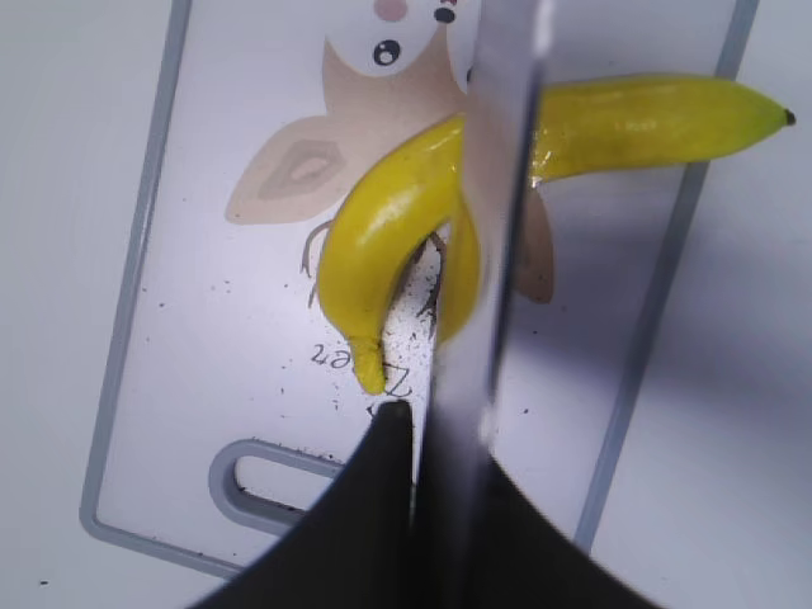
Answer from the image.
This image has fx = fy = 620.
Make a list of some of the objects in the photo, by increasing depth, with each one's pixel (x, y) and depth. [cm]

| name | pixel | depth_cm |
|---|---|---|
| yellow banana | [651, 121] | 20.7 |
| white cutting board | [226, 347] | 27.3 |

